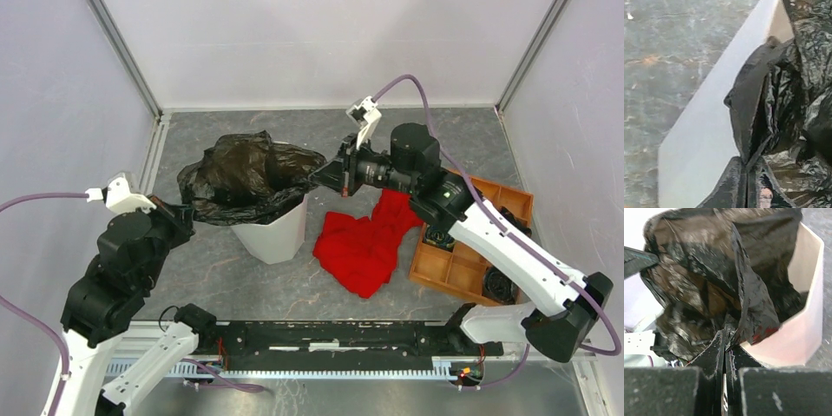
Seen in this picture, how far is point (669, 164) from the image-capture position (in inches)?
16.59

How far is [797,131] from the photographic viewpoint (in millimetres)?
148

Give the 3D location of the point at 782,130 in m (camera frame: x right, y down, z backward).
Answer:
(0.018, 0.009, -0.142)

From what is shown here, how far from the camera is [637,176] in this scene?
0.454 m

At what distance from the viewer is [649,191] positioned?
0.454 metres

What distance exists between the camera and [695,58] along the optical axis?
0.526m

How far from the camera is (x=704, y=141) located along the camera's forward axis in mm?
345

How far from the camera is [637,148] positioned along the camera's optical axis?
463 millimetres

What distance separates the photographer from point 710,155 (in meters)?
0.327

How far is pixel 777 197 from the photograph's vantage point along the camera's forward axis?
103 mm
